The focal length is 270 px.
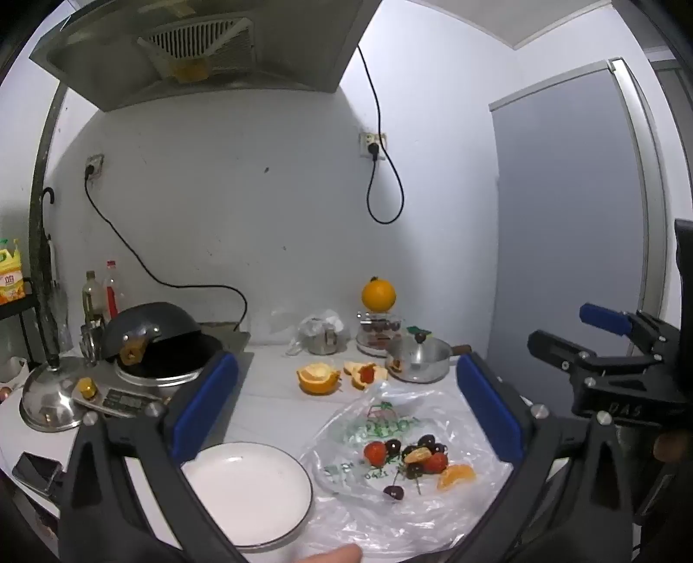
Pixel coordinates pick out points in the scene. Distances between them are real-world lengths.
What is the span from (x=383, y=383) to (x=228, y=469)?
282 millimetres

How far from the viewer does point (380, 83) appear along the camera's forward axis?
76.3cm

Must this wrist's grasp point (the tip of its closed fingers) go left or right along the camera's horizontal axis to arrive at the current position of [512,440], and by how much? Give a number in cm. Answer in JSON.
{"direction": "right", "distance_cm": 5.2}

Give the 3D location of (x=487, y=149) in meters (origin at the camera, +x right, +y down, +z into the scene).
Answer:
(0.596, -0.547, 0.901)

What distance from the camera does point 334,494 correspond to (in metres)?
0.268

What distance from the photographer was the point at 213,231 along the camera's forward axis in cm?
71.6

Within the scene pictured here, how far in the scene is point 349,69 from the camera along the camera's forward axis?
72.8 cm

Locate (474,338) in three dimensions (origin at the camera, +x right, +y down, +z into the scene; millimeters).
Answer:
(543, 242, 1001)

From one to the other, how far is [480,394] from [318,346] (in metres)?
0.683

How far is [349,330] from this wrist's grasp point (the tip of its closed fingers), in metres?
0.745

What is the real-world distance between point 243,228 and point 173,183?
28.2 centimetres

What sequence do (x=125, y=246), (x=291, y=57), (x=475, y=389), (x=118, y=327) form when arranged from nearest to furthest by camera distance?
(x=475, y=389), (x=118, y=327), (x=291, y=57), (x=125, y=246)

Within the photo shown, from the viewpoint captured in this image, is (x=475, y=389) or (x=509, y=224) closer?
(x=475, y=389)

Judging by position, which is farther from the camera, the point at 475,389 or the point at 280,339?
the point at 280,339

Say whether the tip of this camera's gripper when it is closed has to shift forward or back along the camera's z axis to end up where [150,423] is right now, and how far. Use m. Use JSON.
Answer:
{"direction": "back", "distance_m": 0.076}

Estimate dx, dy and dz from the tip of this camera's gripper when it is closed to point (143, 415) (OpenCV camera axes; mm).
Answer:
(-63, 8, -74)

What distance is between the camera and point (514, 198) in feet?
2.087

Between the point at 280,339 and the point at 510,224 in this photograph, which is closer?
the point at 510,224

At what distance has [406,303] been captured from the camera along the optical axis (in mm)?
899

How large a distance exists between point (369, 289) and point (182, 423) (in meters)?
0.667

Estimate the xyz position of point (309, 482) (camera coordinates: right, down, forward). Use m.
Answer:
(-0.045, 0.254, 0.260)

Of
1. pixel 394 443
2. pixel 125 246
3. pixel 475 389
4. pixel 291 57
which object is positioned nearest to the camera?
pixel 475 389

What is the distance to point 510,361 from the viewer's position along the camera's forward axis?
0.678 metres

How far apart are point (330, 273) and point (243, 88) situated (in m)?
0.688

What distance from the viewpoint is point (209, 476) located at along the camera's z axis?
0.262 meters

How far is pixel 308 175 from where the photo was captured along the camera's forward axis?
762 mm

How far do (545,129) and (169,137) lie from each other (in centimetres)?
111.4
